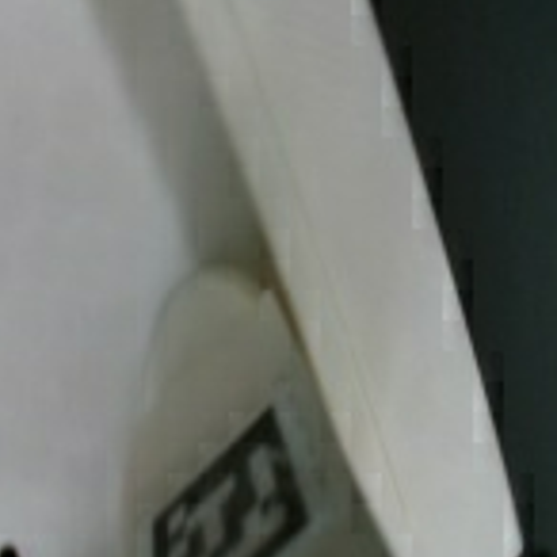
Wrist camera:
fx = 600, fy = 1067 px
The distance from the camera to the leg seen at column 234, row 513 is 7.6 cm.
In this image, point column 494, row 223 is behind point column 66, row 207 by roughly 2.3 cm.
Looking through the camera, point column 326, row 280 is about 11.2 cm away.
